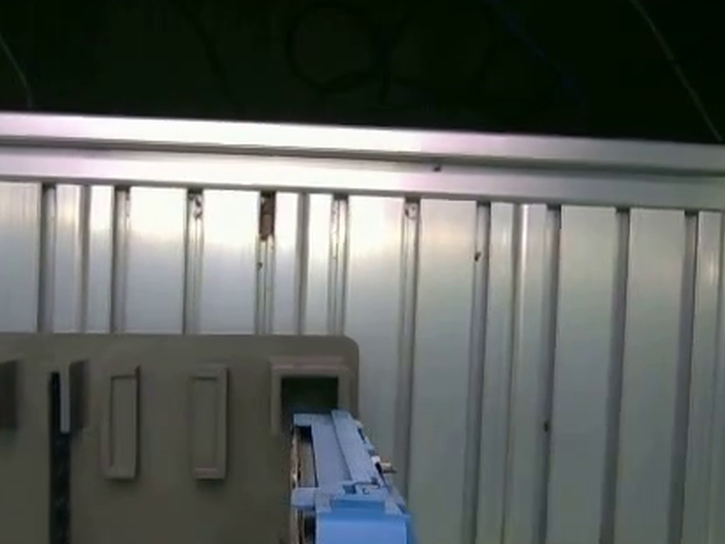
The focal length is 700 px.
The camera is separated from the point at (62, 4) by 119.7 centimeters.
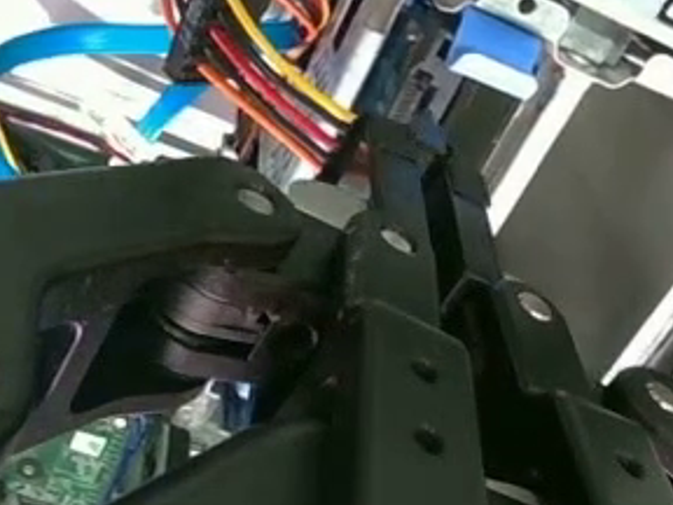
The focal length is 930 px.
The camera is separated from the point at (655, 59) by 17.3 centimeters.
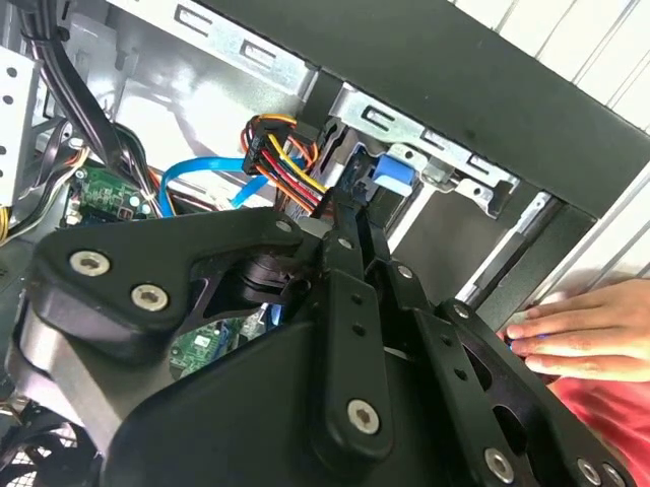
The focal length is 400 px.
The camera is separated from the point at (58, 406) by 7.5 centimeters.
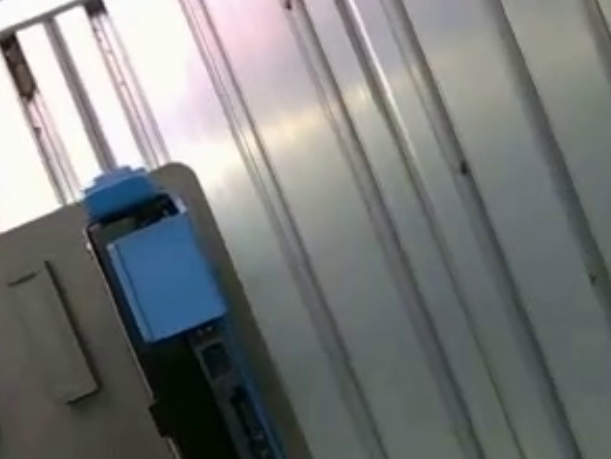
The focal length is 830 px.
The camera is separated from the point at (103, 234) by 19.6 centimeters.
